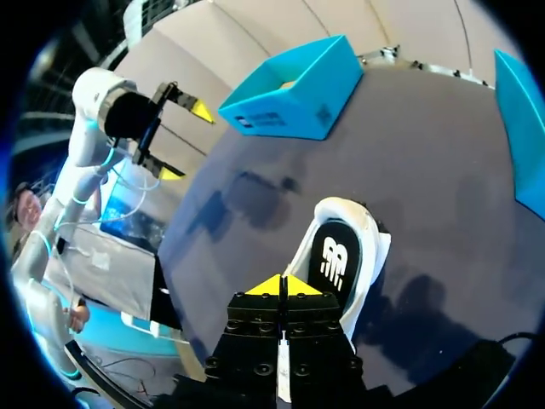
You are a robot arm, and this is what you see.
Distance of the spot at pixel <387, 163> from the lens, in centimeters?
roughly 25.8 centimeters
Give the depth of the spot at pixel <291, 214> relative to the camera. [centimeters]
roughly 33.3 centimeters
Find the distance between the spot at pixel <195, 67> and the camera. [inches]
roughly 42.3 inches
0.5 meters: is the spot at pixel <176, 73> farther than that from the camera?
yes
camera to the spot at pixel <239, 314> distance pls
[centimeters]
roughly 6.9 centimeters
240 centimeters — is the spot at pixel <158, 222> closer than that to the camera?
yes
